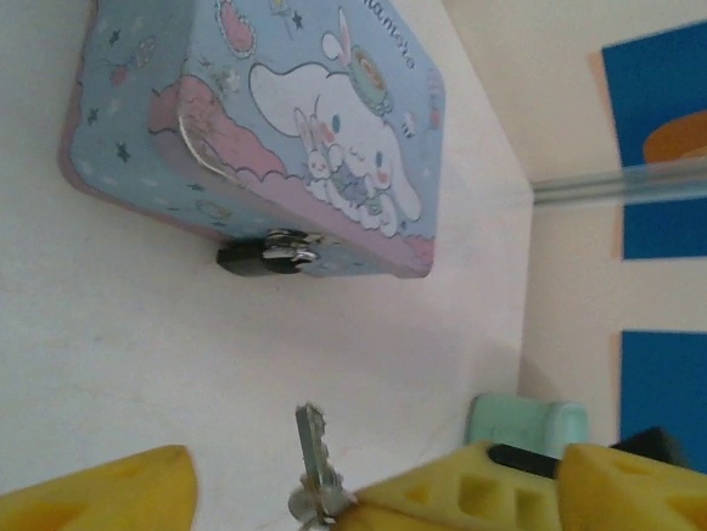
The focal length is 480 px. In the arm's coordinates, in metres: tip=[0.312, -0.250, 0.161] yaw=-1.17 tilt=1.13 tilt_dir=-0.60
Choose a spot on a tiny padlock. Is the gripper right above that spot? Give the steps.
Tiny padlock: at (267, 256)
Going straight down, the gripper lands at: (20, 408)
Offset right in the picture ≈ 0.085 m
Offset up in the picture ≈ 0.060 m
Picture right, in the arm's axes = (cos(yaw), sin(yaw)) = (cos(-1.17), sin(-1.17)) = (0.390, -0.921)
Picture up, in the arm's axes = (-sin(yaw), cos(yaw)) = (0.921, 0.390)
Move = offset right × picture right + offset up × picture up = 0.085 × (0.390, -0.921) + 0.060 × (0.921, 0.390) = (0.088, -0.055) m
Goal = tip + move = (0.312, -0.250) + (0.088, -0.055) = (0.400, -0.305) m
Length of the move = √(0.088² + (-0.055)²) = 0.104 m
Lined up (within 0.02 m)? 0.104 ≥ 0.02, so no
